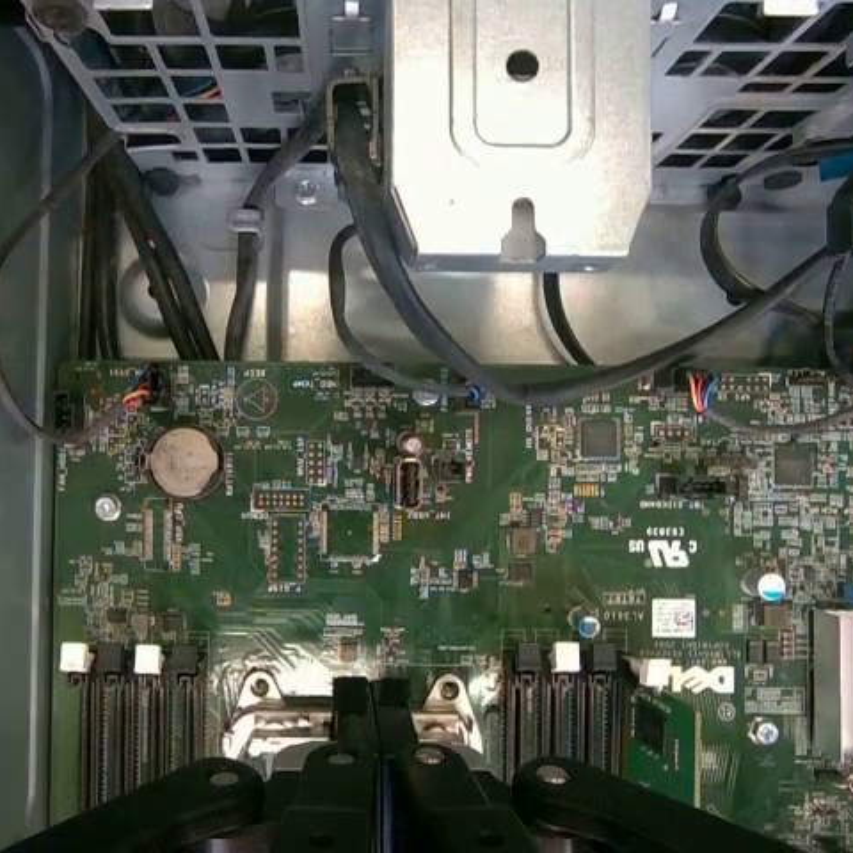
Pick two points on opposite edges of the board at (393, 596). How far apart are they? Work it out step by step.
Actual size ≈ 22.5 cm
Edges: (54, 583), (810, 614)
Apparent size = √((810 - 54)² + (614 - 583)²) = 757 px
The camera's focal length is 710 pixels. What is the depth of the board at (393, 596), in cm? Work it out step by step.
Depth = focal length × actual size / apparent size = 710 × 22.5 / 757 = 21.1 cm
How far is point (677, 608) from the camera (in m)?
0.207
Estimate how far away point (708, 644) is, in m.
0.207
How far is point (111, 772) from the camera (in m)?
0.206
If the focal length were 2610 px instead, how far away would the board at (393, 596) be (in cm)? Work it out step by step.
Depth = focal length × actual size / apparent size = 2610 × 22.5 / 757 = 77.6 cm
